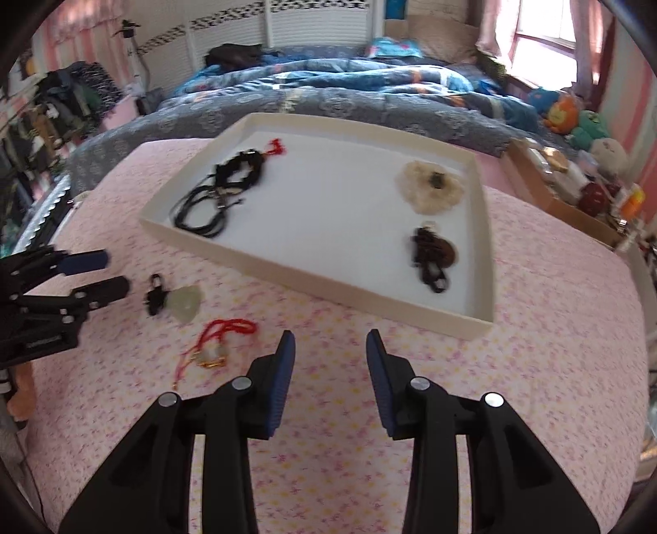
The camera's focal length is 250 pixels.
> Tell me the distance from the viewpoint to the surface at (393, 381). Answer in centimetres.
8.1 cm
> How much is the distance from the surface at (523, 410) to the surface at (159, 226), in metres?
0.350 m
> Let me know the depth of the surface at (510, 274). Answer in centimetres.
20.1 cm
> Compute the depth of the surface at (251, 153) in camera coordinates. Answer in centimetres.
26.5 cm
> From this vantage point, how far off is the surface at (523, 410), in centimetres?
13.2 cm
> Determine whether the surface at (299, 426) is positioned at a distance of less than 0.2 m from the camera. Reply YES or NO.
YES
